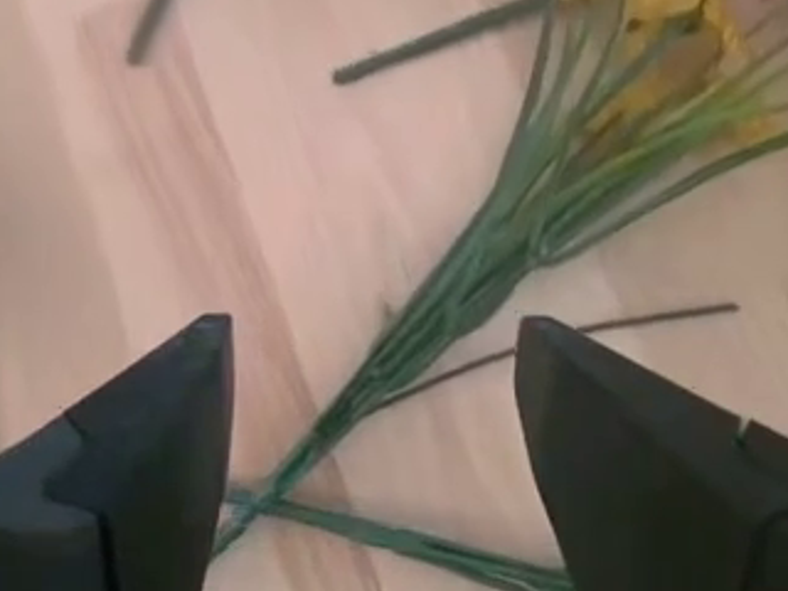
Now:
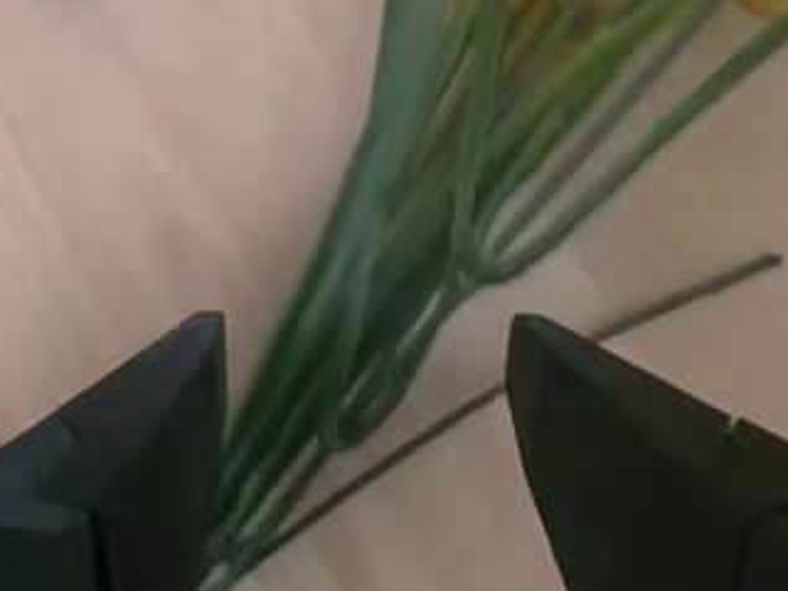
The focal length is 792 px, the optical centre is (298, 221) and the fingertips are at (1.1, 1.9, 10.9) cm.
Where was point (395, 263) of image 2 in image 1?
[499, 257]
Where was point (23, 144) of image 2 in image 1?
[312, 159]
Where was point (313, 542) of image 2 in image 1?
[426, 402]
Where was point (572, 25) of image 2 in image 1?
[620, 142]
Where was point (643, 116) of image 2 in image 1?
[654, 188]
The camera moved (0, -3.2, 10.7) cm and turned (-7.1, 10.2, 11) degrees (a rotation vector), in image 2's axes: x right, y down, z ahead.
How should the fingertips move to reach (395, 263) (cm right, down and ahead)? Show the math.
In image 1: (499, 257)
Lens distortion: small
Without the rotation = (499, 257) rotated by (7.1, -10.2, -11) degrees = (349, 135)
Parallax in y = 135 − 263 = -128 px
Pixels from centre = 135 − 221 = -86 px
Depth = (focal length × move down − pixels from centre × move ahead) ÷ parallax = (792 × (-3.2) − (-86) × 10.7) ÷ (-128) = (-2534.4 − (-920.2)) ÷ (-128) = -1614.2 ÷ (-128) = 12.6 cm
Right of the camera = (x − centre x) × depth ÷ focal length = (395 − 298) × 12.6 ÷ 792 = 1.5 cm
Down from the camera = (y − centre y) × depth ÷ focal length = (263 − 221) × 12.6 ÷ 792 = 0.7 cm
Offset = (right, down, depth) − fingertips = (1.5, 0.7, 12.6) − (1.1, 1.9, 10.9) = (0.4, -1.2, 1.7) cm
Would the fingertips close on that exact spot? no
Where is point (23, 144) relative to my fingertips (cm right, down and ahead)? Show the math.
In image 1: (312, 159)
Lens distortion: small
Without the rotation = (312, 159) rotated by (7.1, -10.2, -11) degrees = (147, 70)
Parallax in x = 147 − 23 = 124 px
Pixels from centre = 147 − 298 = -151 px
Depth = (focal length × move right − pixels from centre × move ahead) ÷ parallax = (792 × 0 − (-151) × 10.7) ÷ 124 = (0 − (-1615.7)) ÷ 124 = 1615.7 ÷ 124 = 13.0 cm
Right of the camera = (x − centre x) × depth ÷ focal length = (23 − 298) × 13.0 ÷ 792 = -4.5 cm
Down from the camera = (y − centre y) × depth ÷ focal length = (144 − 221) × 13.0 ÷ 792 = -1.3 cm
Offset = (right, down, depth) − fingertips = (-4.5, -1.3, 13.0) − (1.1, 1.9, 10.9) = (-5.6, -3.2, 2.1) cm
Would the fingertips close on that exact spot? no
